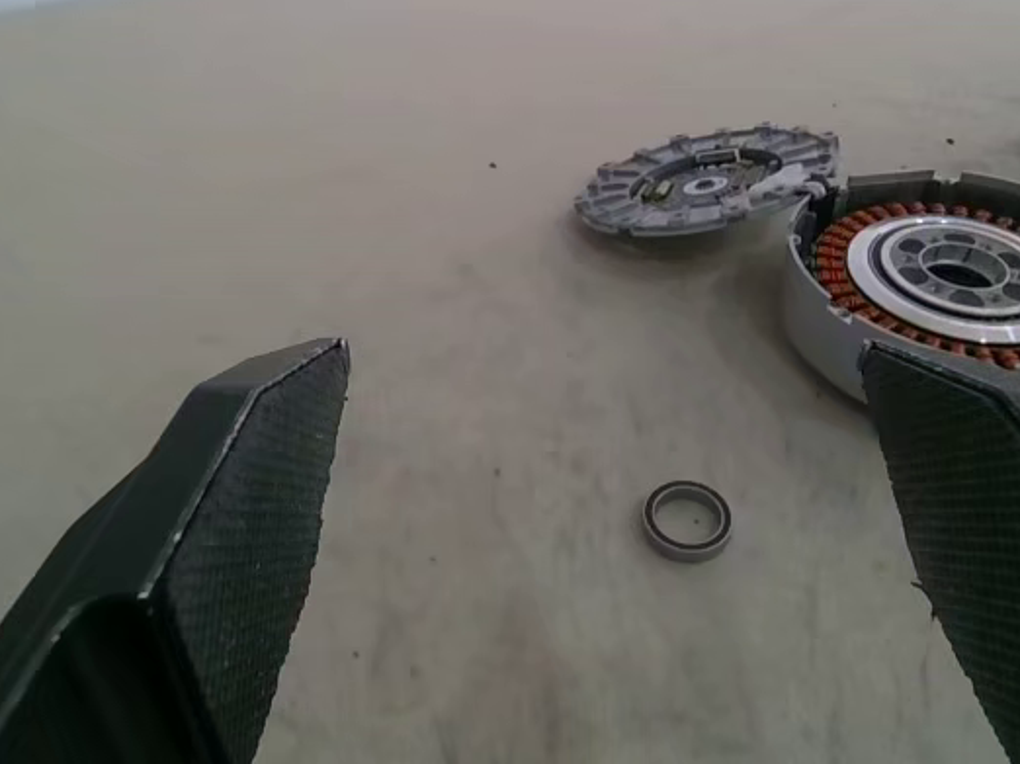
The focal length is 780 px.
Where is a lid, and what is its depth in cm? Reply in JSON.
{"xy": [698, 182], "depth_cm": 25.8}
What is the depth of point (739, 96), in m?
0.344
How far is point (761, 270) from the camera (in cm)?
24.0
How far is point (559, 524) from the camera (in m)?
0.170
